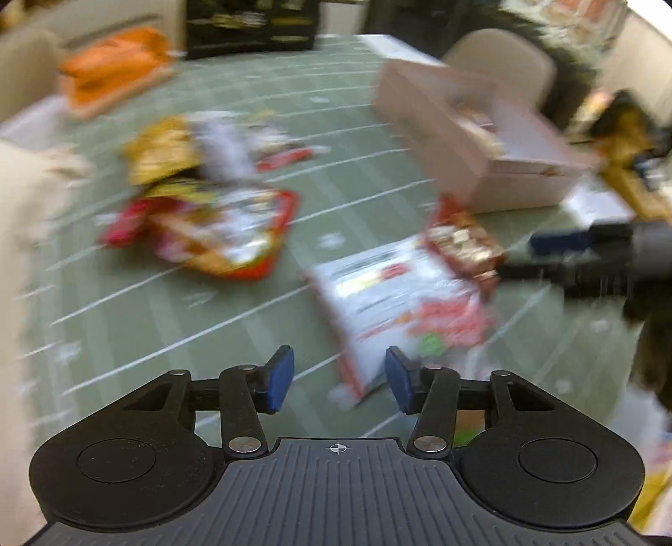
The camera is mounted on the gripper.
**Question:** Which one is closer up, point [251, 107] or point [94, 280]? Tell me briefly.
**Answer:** Point [94, 280], it seems.

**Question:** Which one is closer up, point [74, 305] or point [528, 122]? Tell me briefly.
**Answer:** Point [74, 305], it seems.

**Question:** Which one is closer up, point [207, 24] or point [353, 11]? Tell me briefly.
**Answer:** Point [207, 24], it seems.

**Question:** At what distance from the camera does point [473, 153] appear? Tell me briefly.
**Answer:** Approximately 21.9 cm.

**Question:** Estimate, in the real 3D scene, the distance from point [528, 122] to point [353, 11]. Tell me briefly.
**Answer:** That's roughly 121.3 cm.

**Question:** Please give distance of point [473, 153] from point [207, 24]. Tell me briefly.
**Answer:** Roughly 43.7 cm in a straight line.

